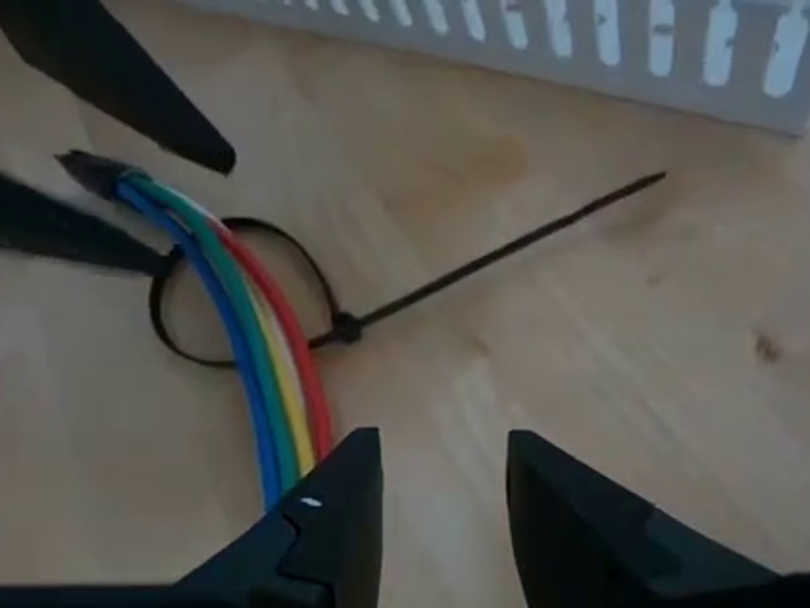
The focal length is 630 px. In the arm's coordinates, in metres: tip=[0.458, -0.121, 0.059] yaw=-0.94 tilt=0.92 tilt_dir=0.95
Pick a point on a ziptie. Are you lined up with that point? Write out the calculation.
Ziptie: at (333, 329)
Where the gripper would land if lowered vertically: (503, 520)
Offset right in the image ≈ -0.043 m
Offset up in the image ≈ 0.058 m
Image right, in the arm's axes = (cos(yaw), sin(yaw)) = (cos(-0.94), sin(-0.94)) = (0.590, -0.808)
Image up, in the arm's axes = (-sin(yaw), cos(yaw)) = (0.808, 0.590)
Move = offset right · image right + offset up · image up = -0.043 · (0.590, -0.808) + 0.058 · (0.808, 0.590) = (0.021, 0.069) m
New position = tip + move = (0.458, -0.121) + (0.021, 0.069) = (0.479, -0.052) m
Length of the move = √(0.021² + 0.069²) = 0.072 m
Lined up (within 0.02 m)? 0.072 ≥ 0.02, so no
